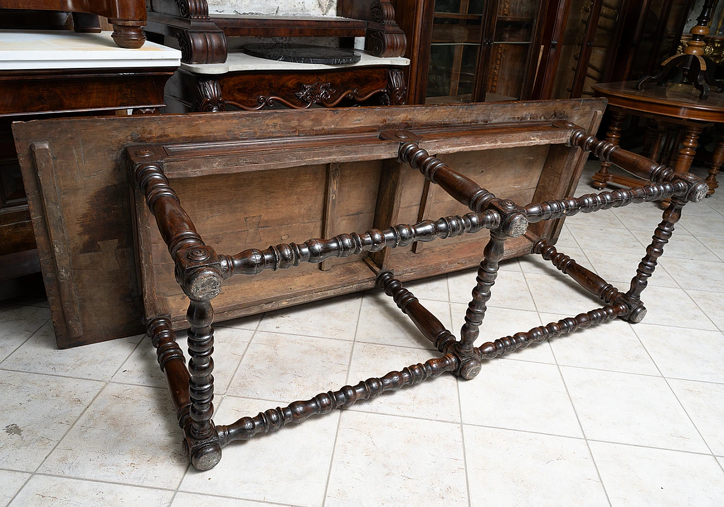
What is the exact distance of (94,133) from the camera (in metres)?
1.62

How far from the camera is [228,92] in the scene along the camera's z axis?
2.58m

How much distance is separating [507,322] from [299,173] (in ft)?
3.91

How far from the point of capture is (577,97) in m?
4.95

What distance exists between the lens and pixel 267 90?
2.71 m

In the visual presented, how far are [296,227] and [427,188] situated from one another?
2.20ft

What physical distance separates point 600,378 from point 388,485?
1090mm

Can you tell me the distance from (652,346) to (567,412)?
76 cm

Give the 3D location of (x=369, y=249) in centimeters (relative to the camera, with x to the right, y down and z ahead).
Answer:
(2, -1, 161)

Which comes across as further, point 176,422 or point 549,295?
point 549,295

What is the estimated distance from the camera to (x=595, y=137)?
2.58 meters

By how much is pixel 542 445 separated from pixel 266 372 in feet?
3.36

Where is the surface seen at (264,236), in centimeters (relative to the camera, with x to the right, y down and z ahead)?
(-41, -7, 217)

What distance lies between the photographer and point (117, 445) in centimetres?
160

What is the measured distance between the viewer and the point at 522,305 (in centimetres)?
259

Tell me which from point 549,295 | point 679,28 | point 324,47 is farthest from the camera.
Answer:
point 679,28

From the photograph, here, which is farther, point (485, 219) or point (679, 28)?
point (679, 28)

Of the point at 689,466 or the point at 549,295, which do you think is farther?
the point at 549,295

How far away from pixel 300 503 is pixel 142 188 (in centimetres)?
103

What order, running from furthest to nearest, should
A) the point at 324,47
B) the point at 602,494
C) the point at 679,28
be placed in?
the point at 679,28 > the point at 324,47 > the point at 602,494

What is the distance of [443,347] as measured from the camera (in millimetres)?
2062

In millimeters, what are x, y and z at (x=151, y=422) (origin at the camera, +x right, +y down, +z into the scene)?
(-691, 557, 1693)

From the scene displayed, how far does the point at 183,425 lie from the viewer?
1.57 m
